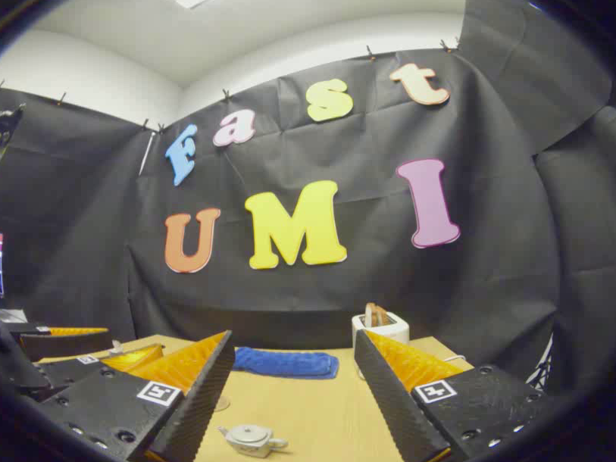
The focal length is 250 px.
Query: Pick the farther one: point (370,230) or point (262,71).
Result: point (262,71)
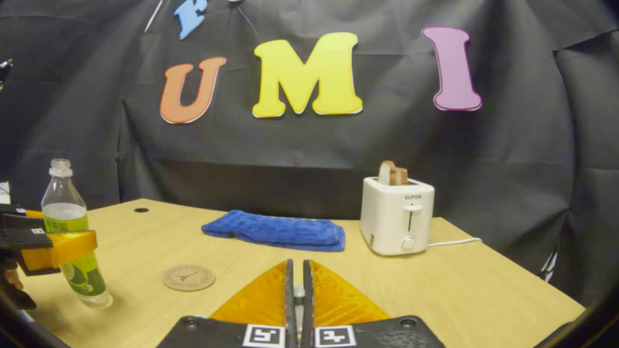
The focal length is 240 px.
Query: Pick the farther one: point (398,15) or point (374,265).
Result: point (398,15)
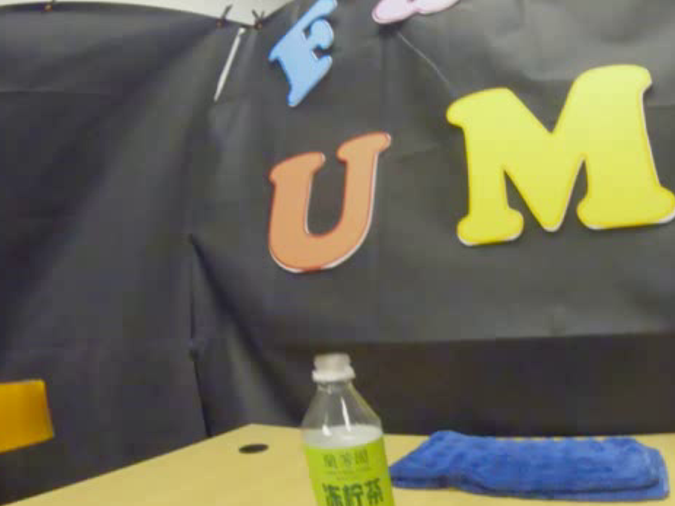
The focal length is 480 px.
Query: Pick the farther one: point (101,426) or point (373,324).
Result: point (101,426)
